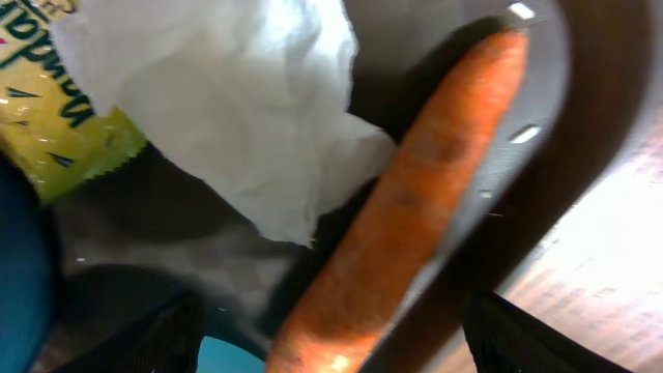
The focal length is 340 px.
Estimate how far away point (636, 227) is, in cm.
10.1
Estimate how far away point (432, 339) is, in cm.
12.8
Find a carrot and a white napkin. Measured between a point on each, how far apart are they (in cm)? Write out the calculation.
Carrot: at (333, 331), depth ≈ 10.2 cm
White napkin: at (222, 72), depth ≈ 8.6 cm
Gap across the image ≈ 7.8 cm
Depth gap = 10.2 − 8.6 = 1.6 cm
Total distance = √(gap across the image² + depth gap²) = √(7.8² + 1.6²) = 8.0 cm
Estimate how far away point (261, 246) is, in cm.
12.4
